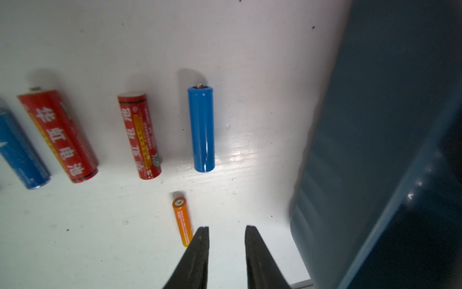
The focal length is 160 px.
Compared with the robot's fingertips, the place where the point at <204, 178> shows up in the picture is higher.
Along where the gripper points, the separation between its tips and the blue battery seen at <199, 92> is 2.3 cm.
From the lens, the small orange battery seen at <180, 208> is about 11.7 cm away.
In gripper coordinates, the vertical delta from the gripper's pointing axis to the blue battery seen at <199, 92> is 7.2 cm up.
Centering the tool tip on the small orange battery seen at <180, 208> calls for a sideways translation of 3.5 cm left.
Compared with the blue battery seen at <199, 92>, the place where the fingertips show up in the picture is lower.
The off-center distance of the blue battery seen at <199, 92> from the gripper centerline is 1.5 cm left.
